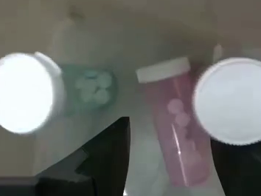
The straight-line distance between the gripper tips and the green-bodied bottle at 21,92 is 63 millimetres.
